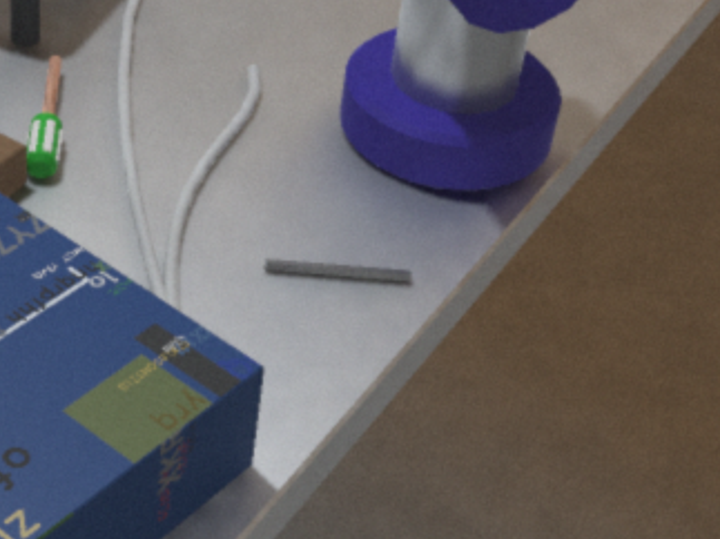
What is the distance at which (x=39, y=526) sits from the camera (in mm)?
586

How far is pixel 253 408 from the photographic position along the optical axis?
0.676 metres

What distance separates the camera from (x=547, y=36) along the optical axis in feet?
3.272

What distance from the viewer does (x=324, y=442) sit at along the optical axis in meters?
0.721

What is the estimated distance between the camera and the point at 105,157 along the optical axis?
85.4cm
